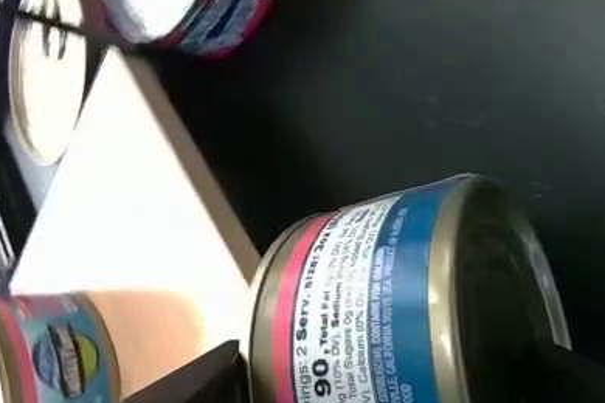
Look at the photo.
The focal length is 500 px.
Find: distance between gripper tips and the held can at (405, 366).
3.0cm
